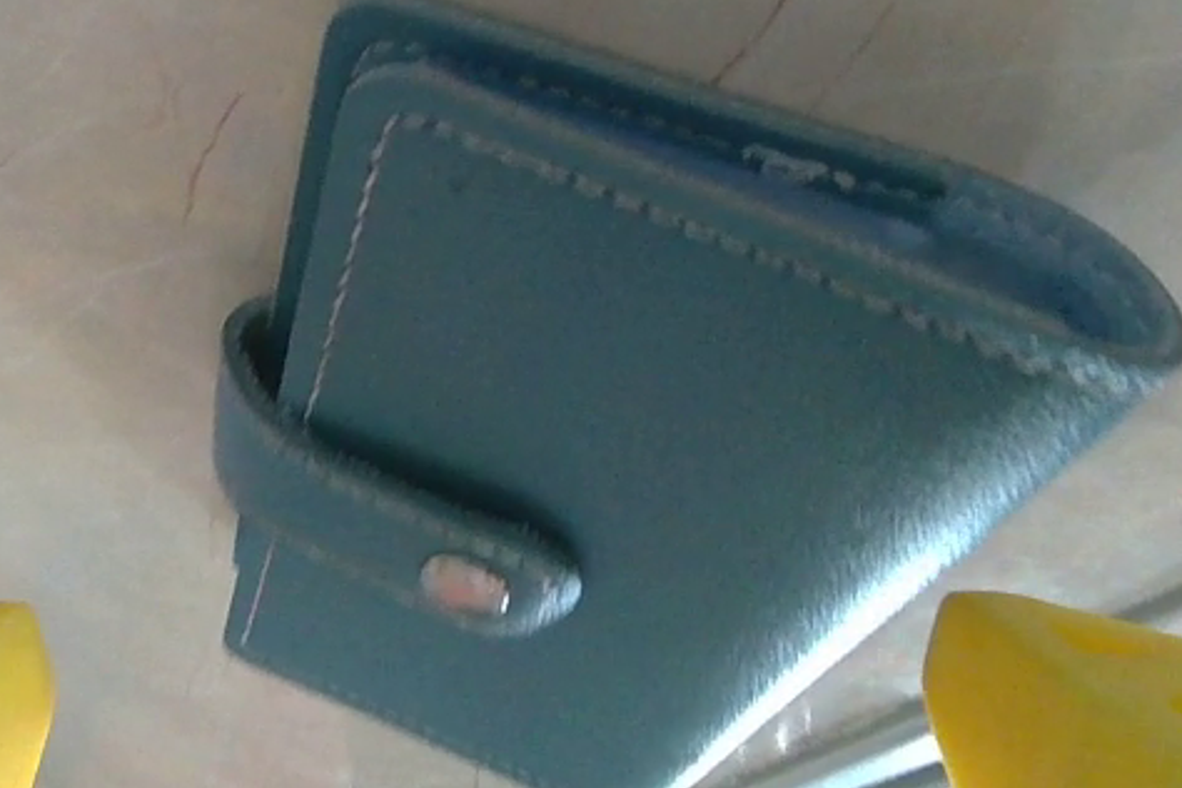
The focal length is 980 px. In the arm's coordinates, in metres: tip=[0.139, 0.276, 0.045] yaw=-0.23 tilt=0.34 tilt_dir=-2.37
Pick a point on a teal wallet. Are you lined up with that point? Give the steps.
Teal wallet: at (637, 375)
Where the gripper would land: (502, 542)
Gap right in the image ≈ 0.011 m
Gap up in the image ≈ 0.023 m
Image right, in the arm's axes = (cos(yaw), sin(yaw)) = (cos(-0.23), sin(-0.23)) = (0.974, -0.228)
Image up, in the arm's axes = (-sin(yaw), cos(yaw)) = (0.228, 0.974)
Move = gap right × image right + gap up × image up = 0.011 × (0.974, -0.228) + 0.023 × (0.228, 0.974) = (0.016, 0.020) m
New position = tip + move = (0.139, 0.276) + (0.016, 0.020) = (0.155, 0.296) m
Length of the move = √(0.016² + 0.020²) = 0.026 m
Lined up (within 0.02 m)? 0.026 ≥ 0.02, so no
